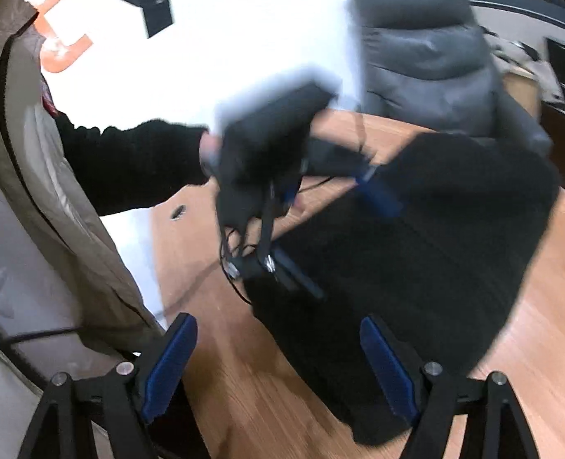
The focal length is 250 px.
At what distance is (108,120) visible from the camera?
0.710m

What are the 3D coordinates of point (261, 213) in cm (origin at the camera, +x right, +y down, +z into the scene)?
(-1.6, -1.3, 20.0)

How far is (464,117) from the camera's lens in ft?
2.576

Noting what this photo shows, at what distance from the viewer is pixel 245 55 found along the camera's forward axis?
85.6 centimetres

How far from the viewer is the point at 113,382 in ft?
0.195

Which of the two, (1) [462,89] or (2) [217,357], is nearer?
(2) [217,357]

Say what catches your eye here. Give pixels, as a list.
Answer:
- beige jacket (41, 214)
- garment (432, 255)
- grey padded chair (424, 49)
- cable (232, 285)
- table (556, 338)

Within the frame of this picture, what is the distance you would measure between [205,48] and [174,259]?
2.616 ft

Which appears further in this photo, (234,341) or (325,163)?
(234,341)

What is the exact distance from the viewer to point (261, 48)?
2.852 ft

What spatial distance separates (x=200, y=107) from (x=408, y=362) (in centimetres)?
102.5

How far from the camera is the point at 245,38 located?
81.7 centimetres

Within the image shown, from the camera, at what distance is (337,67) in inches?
41.80

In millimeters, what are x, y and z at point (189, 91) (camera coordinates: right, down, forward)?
(-347, -532, 825)

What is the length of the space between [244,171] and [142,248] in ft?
3.251

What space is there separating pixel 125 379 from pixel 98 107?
99.4 cm

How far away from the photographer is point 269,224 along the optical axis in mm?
203

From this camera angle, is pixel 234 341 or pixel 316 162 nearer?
pixel 316 162
